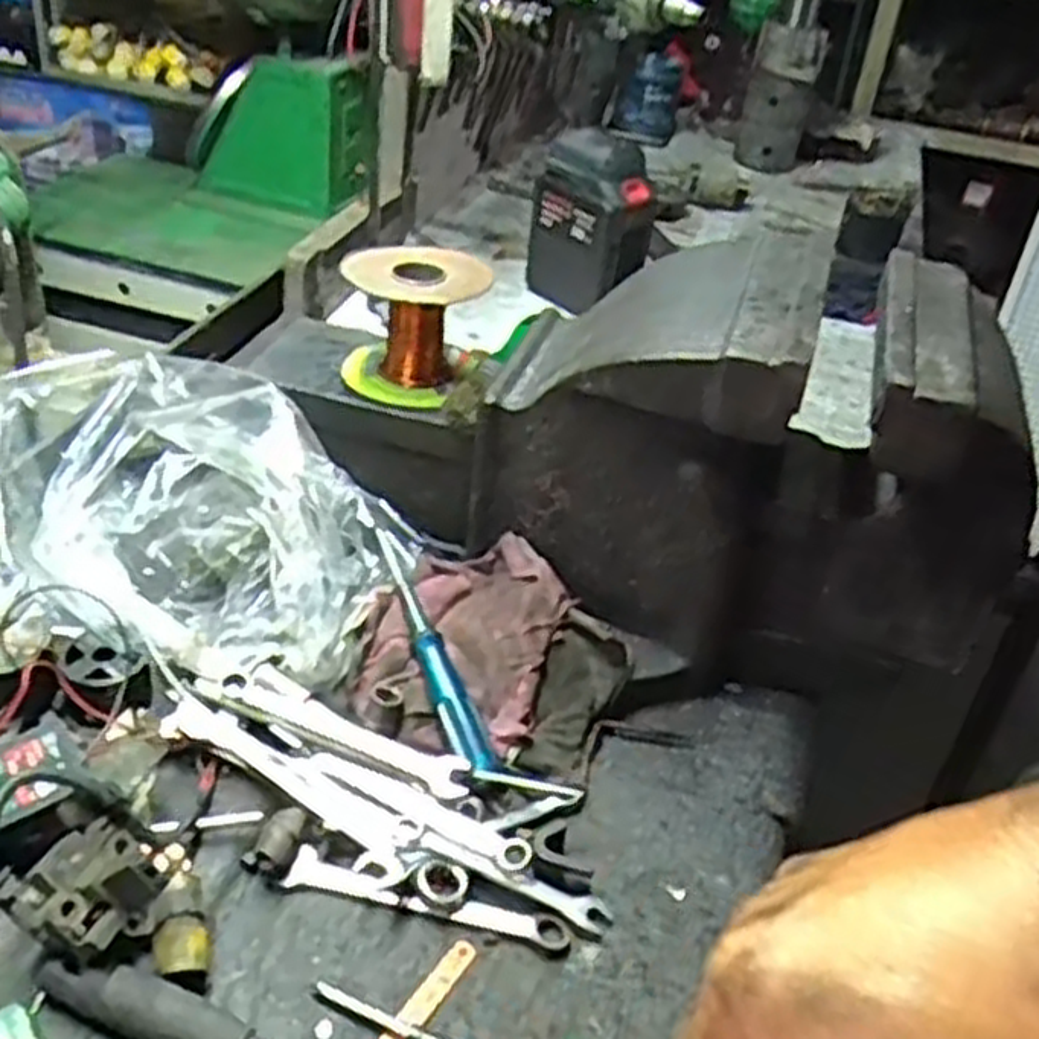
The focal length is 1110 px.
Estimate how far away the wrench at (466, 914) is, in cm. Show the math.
Edge pixels: (290, 865), (570, 934)
True size parallel to the image plane ≈ 15.7 cm
Size in the image = sqrt((570 - 290)^2 + (934 - 865)^2) = 288 px
Distance from the camera = focal length * true size / size in the image = 1110 * 15.7 / 288 = 60.5 cm
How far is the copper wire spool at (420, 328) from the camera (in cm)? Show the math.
Edge pixels: (418, 246), (418, 410)
True size parallel to the image plane ≈ 11.0 cm
Size in the image = 410 - 246 = 164 px
Distance from the camera = focal length * true size / size in the image = 1110 * 11.0 / 164 = 74.5 cm
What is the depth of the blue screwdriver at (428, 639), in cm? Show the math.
Edge pixels: (375, 529), (483, 772)
True size parallel to the image plane ≈ 16.7 cm
Size in the image = sqrt((483 - 375)^2 + (772 - 529)^2) = 266 px
Distance from the camera = focal length * true size / size in the image = 1110 * 16.7 / 266 = 69.7 cm
